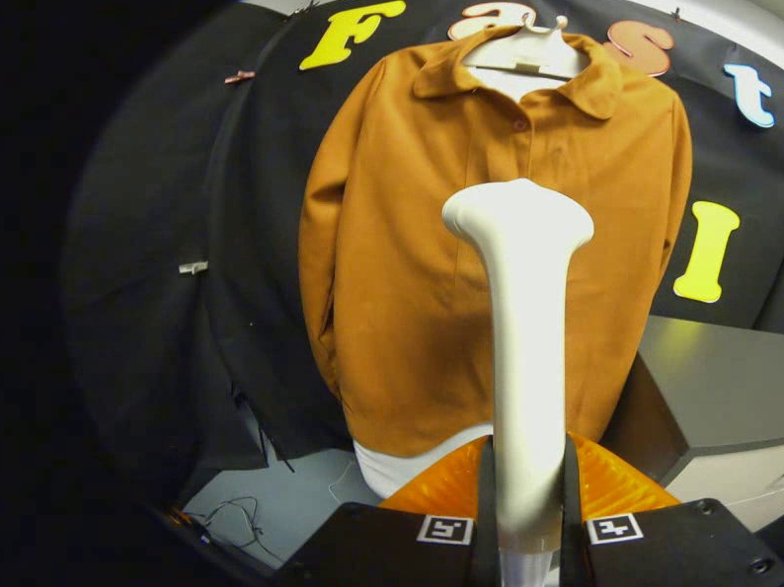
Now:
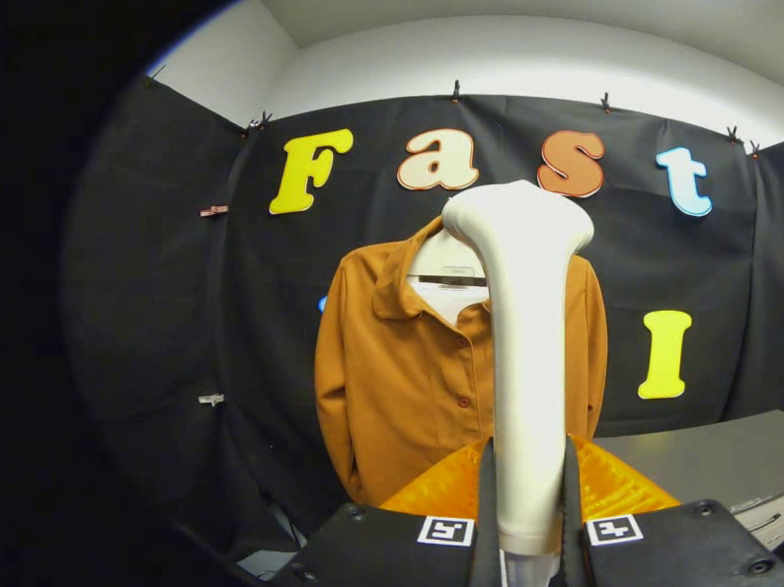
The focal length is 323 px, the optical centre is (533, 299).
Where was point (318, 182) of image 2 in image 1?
[359, 39]
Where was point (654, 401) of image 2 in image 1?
[688, 299]
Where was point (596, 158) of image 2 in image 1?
[665, 48]
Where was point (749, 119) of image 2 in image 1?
out of view
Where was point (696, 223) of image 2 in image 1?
[757, 132]
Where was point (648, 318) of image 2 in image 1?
[697, 206]
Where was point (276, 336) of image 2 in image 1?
[279, 190]
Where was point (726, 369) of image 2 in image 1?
[761, 289]
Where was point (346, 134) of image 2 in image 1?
[398, 4]
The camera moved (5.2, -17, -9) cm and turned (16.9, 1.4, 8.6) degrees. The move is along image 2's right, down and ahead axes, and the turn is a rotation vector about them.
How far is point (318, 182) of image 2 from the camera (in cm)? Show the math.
Same point in image 1: (359, 39)
Lens distortion: too large to triangulate
Depth ≈ 78.3 cm
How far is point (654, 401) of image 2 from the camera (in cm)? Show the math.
Same point in image 1: (688, 299)
Lens distortion: too large to triangulate
Depth ≈ 91.8 cm
